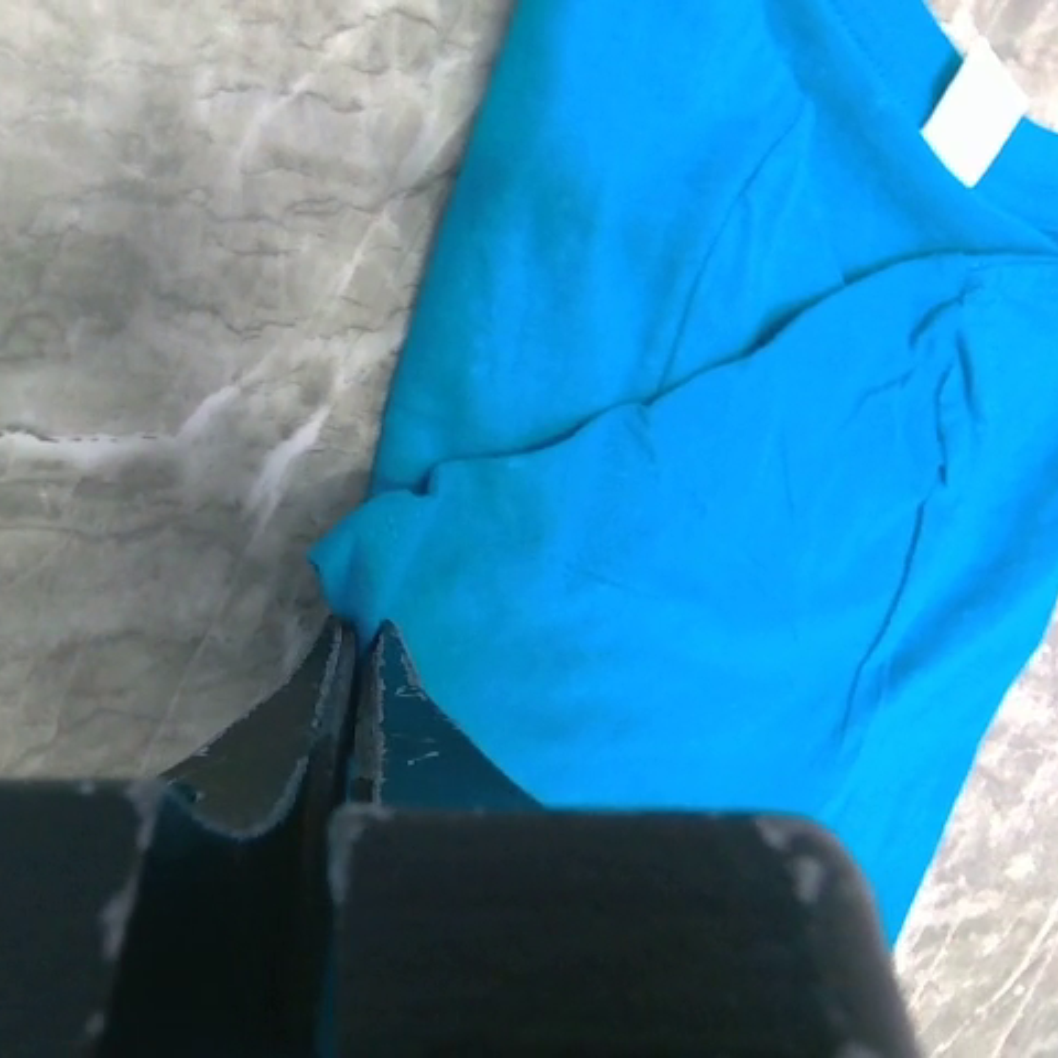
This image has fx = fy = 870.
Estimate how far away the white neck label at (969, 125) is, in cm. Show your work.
True size ≈ 2.5 cm
Opposite edges: (945, 164), (1005, 69)
Apparent size = √((1005 - 945)² + (164 - 69)²) = 112 px
Depth = focal length × true size / apparent size = 870 × 2.5 / 112 = 19.4 cm
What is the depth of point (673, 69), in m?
0.156
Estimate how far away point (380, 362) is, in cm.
15.0
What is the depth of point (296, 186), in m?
0.135
